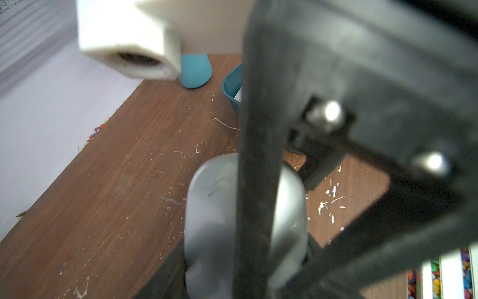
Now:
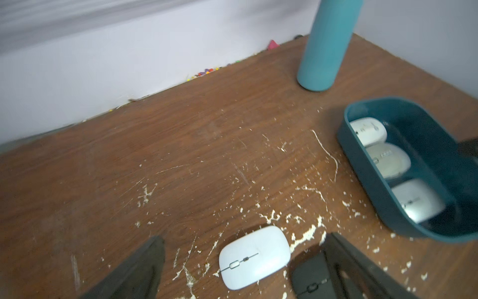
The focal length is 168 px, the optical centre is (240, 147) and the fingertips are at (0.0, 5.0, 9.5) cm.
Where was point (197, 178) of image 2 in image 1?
[130, 237]
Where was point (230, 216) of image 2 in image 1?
[175, 246]
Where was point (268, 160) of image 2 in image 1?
[189, 170]
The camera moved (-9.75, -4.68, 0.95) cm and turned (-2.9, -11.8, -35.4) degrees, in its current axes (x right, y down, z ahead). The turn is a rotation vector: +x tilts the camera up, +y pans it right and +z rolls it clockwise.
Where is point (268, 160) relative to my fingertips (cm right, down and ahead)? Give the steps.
In image 1: (189, 170)
Lens distortion: small
Without the rotation = (189, 170) rotated by (2.9, 11.8, 35.4) degrees = (222, 139)
Parallax in x = 222 - 268 = -46 px
Pixels from centre = 222 - 240 = -18 px
Depth = (focal length * move right - pixels from centre * move ahead) / parallax = (168 * (-9.75) - (-18) * 0.95) / (-46) = (-1638 - (-17.1)) / (-46) = -1620.9 / (-46) = 35.2 cm
Right of the camera ≈ 5.8 cm
Down from the camera ≈ 2.5 cm
Offset = (right, down, depth) - fingertips = (5.8, 2.5, 35.2) - (0.0, 5.0, 9.5) = (5.8, -2.5, 25.7) cm
Between the fingers? no
